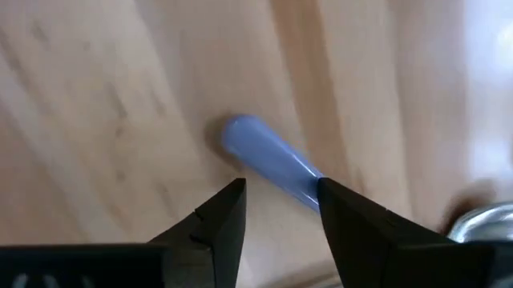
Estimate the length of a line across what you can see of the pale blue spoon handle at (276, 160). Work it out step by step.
True size: about 1.7 cm
Endpoints: (265, 177), (288, 145)
Apparent size = sqrt((288 - 265)^2 + (177 - 145)^2) = 39 px
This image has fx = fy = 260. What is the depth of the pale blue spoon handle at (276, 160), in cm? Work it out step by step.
Distance = focal length * true size / apparent size = 260 * 1.7 / 39 = 11.3 cm
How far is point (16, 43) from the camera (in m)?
0.09
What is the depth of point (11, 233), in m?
0.11
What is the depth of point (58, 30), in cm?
9.1
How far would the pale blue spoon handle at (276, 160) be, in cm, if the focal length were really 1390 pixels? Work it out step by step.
Distance = focal length * true size / apparent size = 1390 * 1.7 / 39 = 60.6 cm
